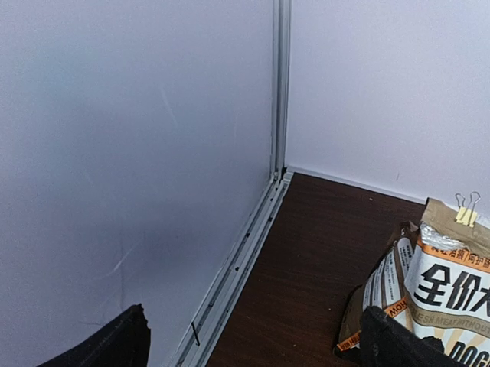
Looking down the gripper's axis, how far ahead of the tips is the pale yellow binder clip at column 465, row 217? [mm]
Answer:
100 millimeters.
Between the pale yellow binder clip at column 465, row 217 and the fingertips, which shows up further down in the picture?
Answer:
The fingertips.
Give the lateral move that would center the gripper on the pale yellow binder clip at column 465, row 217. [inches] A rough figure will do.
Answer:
8 inches to the right.
